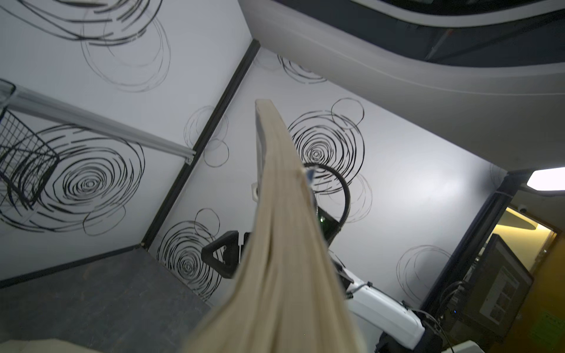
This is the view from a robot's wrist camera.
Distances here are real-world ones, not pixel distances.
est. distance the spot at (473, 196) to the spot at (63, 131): 1.18 m.
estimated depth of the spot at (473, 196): 0.66 m.
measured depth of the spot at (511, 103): 1.52 m.
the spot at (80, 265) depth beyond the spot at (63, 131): 0.15 m.
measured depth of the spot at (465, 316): 0.51 m.
